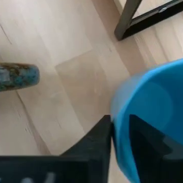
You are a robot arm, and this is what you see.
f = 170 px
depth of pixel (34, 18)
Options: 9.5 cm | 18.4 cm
18.4 cm
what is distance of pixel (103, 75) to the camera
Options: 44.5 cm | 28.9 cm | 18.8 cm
18.8 cm
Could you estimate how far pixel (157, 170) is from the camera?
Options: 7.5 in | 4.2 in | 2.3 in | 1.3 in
2.3 in
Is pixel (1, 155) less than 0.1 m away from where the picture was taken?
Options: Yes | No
No
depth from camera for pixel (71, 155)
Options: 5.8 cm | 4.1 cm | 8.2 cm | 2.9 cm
5.8 cm
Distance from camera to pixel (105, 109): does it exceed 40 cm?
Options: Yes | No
No
